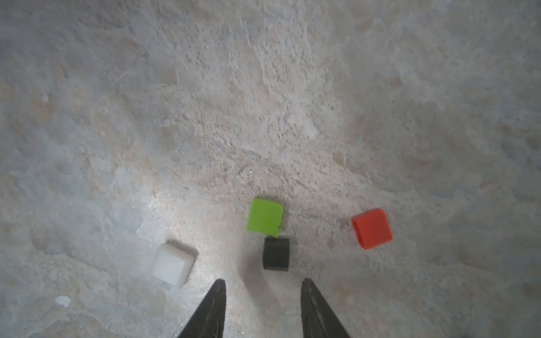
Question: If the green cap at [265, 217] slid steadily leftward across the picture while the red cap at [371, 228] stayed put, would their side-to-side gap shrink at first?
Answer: no

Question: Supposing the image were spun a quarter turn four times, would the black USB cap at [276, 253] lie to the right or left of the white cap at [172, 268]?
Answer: right

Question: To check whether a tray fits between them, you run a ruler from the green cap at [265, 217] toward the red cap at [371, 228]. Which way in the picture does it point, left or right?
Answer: right

